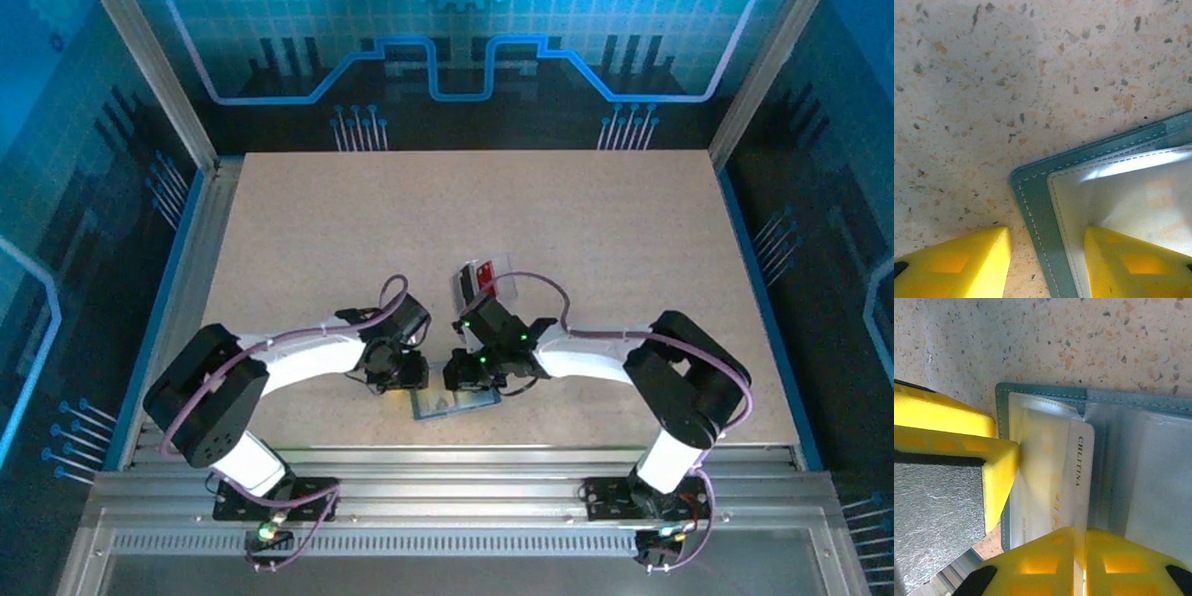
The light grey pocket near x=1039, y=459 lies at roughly 4.5 inches from the camera.
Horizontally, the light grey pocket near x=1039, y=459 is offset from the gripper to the left.
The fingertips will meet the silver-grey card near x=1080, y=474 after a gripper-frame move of 0.0 inches to the right, 0.9 inches up and 0.5 inches forward.
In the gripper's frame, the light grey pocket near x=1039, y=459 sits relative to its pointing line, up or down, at 0.7 inches up.
